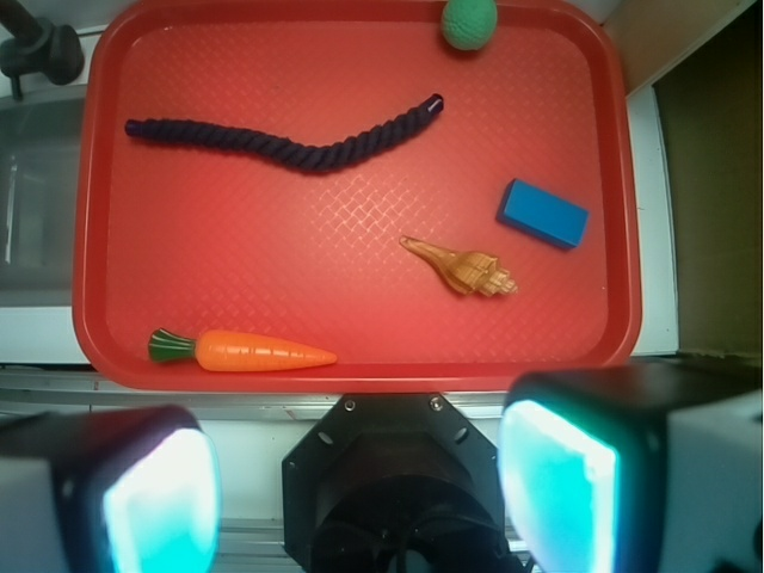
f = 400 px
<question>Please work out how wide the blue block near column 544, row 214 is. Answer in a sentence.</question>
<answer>The width across the blue block near column 544, row 214 works out to 0.03 m.</answer>
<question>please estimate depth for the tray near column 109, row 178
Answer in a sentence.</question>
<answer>The camera sees the tray near column 109, row 178 at a depth of 0.28 m.</answer>
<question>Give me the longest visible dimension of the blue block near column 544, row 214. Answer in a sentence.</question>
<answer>Taking its longest dimension, the blue block near column 544, row 214 measures about 0.06 m.</answer>
